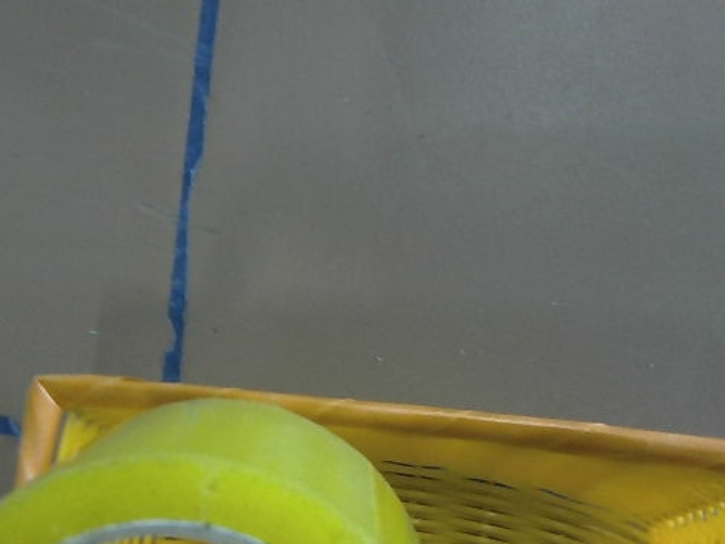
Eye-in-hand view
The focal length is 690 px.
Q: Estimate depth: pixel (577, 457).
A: The camera is 0.240m from pixel (577, 457).
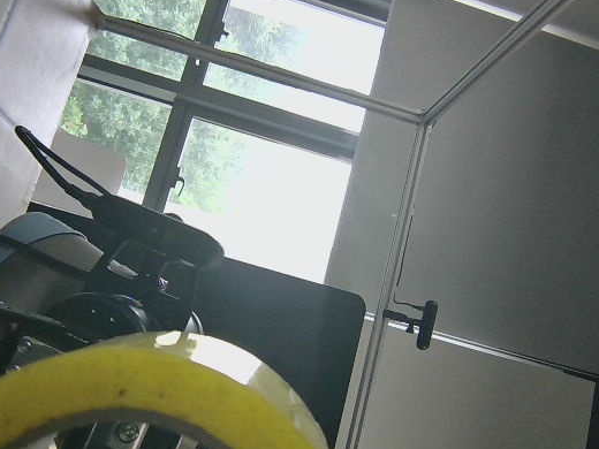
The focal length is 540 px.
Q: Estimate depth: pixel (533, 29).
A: The camera is 1.072m from pixel (533, 29).
